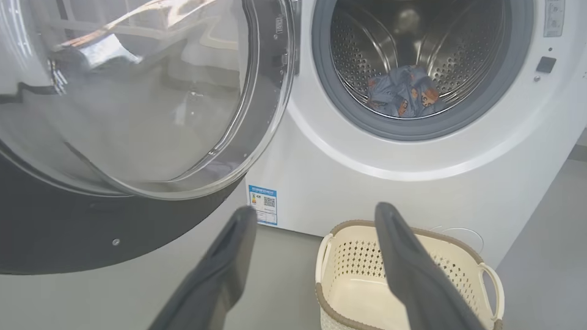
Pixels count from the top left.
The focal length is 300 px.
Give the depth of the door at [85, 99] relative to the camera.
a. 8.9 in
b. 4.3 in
a
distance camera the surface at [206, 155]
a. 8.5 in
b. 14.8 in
b
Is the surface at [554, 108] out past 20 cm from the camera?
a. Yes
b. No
a
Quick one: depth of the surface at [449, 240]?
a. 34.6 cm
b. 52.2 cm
b
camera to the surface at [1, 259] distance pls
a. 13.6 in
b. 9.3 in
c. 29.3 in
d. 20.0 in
b
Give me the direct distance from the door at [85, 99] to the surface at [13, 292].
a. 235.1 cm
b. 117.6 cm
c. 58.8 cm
c
